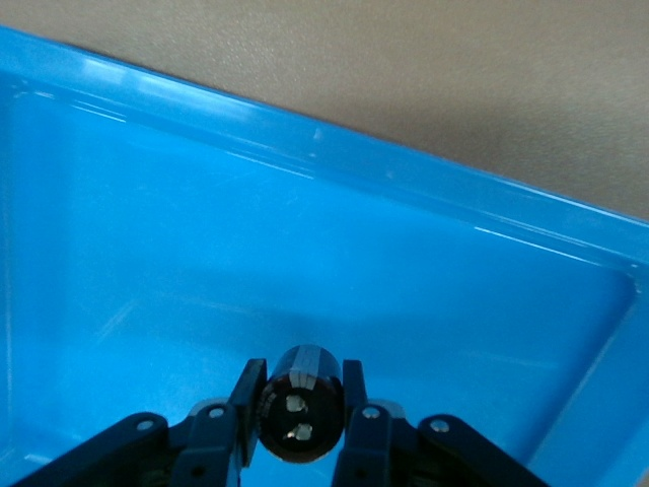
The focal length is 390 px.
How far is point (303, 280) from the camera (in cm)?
18.6
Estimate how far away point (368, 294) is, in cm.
18.6
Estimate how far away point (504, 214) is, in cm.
14.6
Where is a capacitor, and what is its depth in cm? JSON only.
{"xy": [300, 408], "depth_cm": 12.8}
